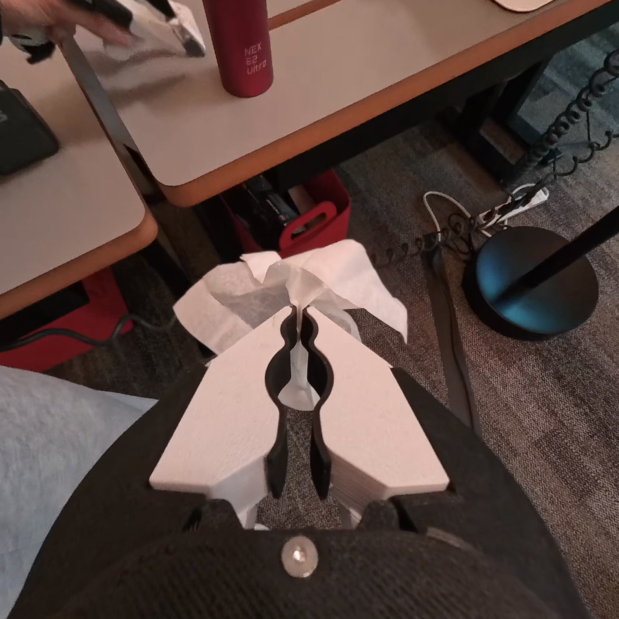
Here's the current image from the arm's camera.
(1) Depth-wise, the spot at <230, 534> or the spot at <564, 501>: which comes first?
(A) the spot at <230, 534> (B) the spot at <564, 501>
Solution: A
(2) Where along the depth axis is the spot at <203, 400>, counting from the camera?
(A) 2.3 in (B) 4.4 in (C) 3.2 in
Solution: C
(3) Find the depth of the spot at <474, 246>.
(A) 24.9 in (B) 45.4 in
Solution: B
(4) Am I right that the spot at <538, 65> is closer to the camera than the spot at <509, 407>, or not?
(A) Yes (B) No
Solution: B
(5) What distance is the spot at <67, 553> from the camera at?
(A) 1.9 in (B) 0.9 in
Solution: A
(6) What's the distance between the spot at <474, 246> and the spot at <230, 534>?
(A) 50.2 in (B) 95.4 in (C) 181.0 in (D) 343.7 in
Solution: A
